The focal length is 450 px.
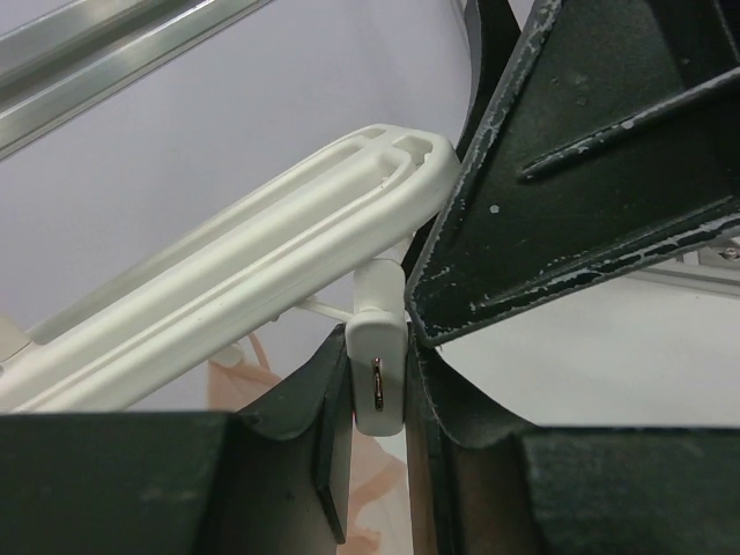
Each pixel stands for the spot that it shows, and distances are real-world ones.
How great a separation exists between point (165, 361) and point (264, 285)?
4.0cm

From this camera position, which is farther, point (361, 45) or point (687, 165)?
point (361, 45)

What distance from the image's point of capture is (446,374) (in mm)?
100

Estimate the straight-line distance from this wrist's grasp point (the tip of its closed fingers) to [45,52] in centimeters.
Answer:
15.8

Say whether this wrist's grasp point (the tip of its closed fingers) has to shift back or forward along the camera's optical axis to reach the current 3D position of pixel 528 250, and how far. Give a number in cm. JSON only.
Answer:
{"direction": "back", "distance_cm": 4.7}

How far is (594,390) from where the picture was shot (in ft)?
1.67

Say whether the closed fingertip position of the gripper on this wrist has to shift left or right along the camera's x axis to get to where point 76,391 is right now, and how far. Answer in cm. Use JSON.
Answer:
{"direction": "left", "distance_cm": 8.9}

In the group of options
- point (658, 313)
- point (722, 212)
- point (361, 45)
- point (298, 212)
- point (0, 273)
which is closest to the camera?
point (722, 212)

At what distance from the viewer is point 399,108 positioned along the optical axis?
68.7 centimetres

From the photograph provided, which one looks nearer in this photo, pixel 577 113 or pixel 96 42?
pixel 577 113

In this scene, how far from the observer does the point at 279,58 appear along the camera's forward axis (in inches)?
22.33

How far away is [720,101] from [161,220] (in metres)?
0.54

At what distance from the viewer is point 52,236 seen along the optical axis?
0.46 meters

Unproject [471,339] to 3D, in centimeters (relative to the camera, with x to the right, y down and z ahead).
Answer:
(13.9, 8.9, 66.1)

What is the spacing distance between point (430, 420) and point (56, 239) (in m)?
0.52

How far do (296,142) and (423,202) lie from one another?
521 mm

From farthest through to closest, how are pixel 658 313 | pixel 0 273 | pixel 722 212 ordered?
pixel 658 313
pixel 0 273
pixel 722 212

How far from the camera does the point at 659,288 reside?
1.900 ft

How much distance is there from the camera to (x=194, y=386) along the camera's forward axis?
57.5cm

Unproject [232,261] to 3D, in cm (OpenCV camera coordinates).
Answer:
(-5.2, -0.6, 16.4)

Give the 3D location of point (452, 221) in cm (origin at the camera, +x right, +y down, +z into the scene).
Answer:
(1.8, -1.3, 10.5)

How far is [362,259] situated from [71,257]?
47.6 centimetres

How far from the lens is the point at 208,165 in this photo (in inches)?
21.27

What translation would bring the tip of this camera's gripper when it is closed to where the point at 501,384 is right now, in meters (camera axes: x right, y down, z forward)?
(0.158, 0.116, 0.423)

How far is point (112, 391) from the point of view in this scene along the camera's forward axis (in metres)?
0.13

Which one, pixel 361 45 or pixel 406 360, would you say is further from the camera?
pixel 361 45
